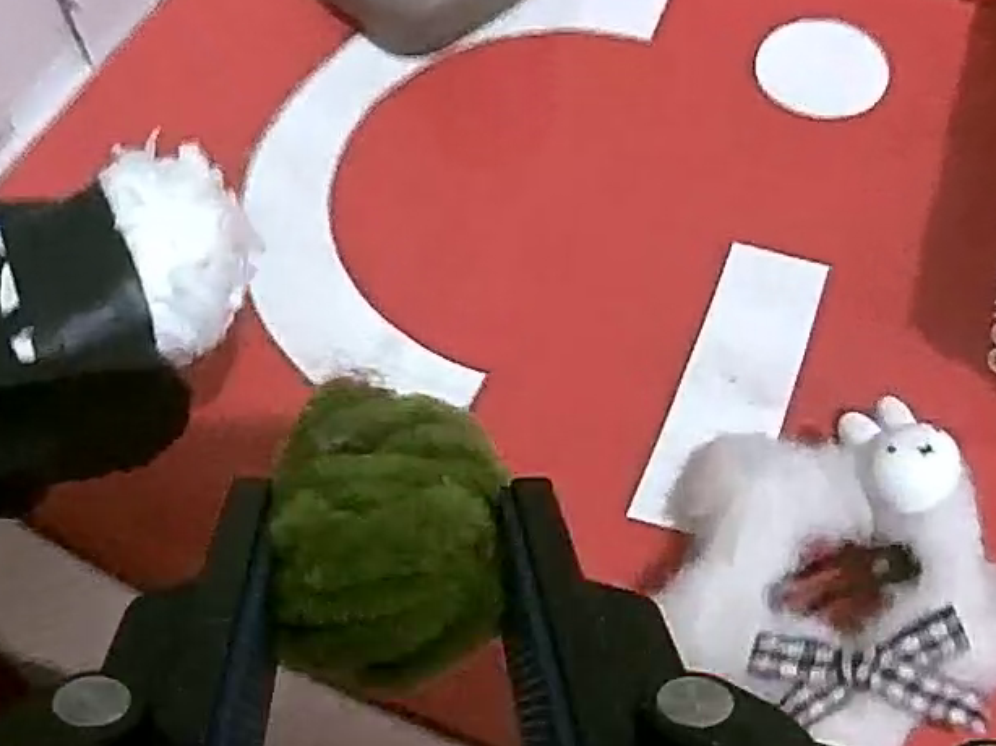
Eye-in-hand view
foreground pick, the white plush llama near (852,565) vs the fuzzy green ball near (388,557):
The fuzzy green ball
